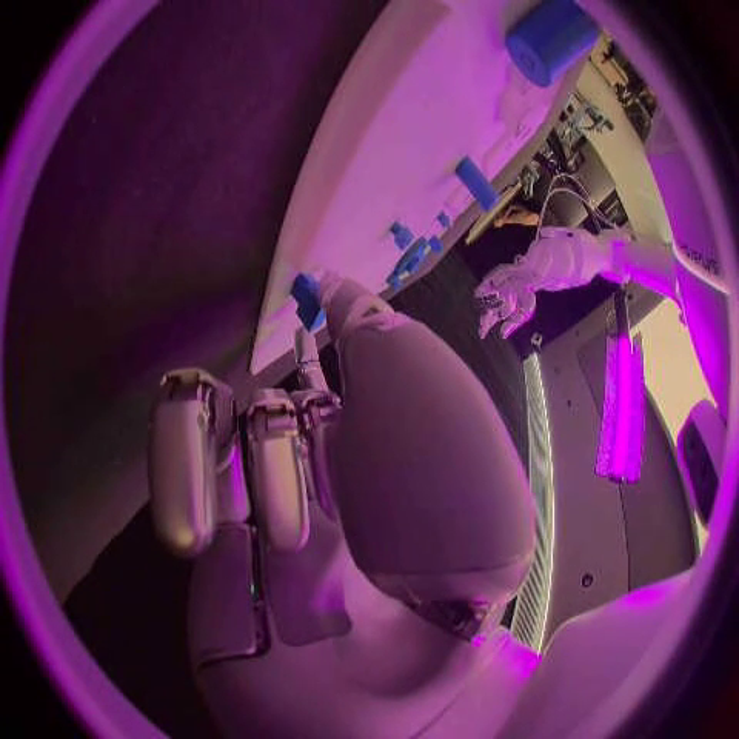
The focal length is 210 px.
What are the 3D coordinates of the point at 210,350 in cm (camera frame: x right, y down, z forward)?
(-9.7, -0.9, 10.9)

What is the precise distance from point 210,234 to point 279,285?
53mm

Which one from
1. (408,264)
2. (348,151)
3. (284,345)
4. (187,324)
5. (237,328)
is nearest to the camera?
(348,151)

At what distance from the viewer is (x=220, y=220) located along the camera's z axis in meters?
0.061

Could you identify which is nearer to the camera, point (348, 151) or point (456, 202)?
point (348, 151)

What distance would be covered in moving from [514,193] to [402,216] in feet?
5.529

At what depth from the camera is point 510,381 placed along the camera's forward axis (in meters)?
1.694

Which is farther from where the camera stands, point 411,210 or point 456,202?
point 456,202

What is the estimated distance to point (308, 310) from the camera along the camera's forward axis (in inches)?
4.82

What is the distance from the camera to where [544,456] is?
4.254 feet

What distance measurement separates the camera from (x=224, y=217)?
6.1 cm

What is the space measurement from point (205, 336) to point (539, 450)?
7.043ft

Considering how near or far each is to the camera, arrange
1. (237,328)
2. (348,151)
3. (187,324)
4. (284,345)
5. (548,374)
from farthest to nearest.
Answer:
1. (548,374)
2. (284,345)
3. (237,328)
4. (187,324)
5. (348,151)

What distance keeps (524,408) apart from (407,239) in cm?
225.3

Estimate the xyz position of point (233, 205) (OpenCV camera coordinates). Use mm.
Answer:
(-50, -50, 61)

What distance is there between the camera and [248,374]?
18.2cm

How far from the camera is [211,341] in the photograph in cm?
10.5

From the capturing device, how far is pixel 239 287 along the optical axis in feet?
0.316

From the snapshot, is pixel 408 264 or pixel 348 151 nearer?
pixel 348 151

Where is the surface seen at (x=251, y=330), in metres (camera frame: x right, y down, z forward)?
(-0.081, -0.022, 0.136)

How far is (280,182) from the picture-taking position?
2.72 inches

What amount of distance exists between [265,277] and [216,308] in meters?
0.032

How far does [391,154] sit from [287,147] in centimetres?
4.3
